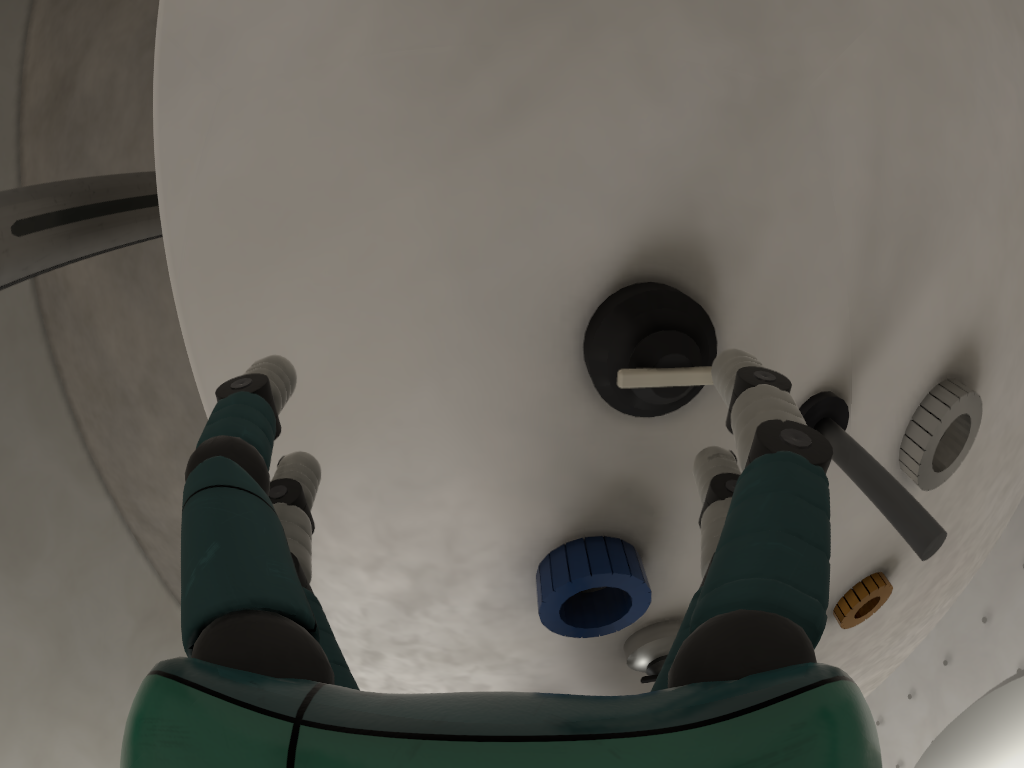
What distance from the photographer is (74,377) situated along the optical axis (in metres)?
1.058

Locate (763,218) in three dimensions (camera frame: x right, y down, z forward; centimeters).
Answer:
(13.6, -9.0, 19.5)

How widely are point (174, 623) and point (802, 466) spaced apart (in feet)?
8.701

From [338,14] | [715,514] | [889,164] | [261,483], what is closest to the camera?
[261,483]

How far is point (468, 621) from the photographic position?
0.329 m

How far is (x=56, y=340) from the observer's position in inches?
39.01

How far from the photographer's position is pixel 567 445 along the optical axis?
0.253 m

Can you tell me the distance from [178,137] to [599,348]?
267mm

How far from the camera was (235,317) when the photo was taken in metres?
0.215

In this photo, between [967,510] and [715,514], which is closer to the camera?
[715,514]

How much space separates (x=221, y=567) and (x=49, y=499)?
2023 millimetres

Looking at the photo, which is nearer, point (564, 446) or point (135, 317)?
point (564, 446)

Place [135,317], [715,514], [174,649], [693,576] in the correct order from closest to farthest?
[715,514], [693,576], [135,317], [174,649]

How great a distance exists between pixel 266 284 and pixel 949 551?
2.732 feet

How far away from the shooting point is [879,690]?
3.890 ft

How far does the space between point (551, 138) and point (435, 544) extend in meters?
0.262

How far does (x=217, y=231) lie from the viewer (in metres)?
0.193

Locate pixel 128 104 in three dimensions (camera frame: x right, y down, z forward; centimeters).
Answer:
(-110.8, -80.7, 70.2)

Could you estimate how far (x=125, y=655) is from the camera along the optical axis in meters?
1.125

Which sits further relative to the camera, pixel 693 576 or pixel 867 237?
pixel 693 576

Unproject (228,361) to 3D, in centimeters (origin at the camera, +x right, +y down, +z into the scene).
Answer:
(-17.4, -1.4, 22.6)

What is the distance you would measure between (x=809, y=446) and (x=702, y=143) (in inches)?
6.97

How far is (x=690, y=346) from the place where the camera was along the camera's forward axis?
0.617 ft
